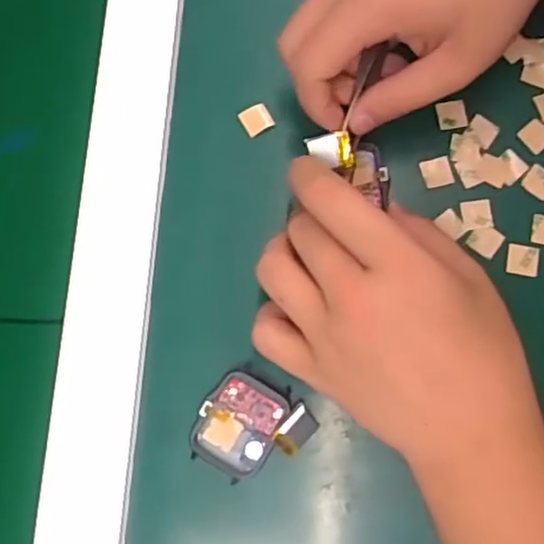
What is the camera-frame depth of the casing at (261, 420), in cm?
31.3
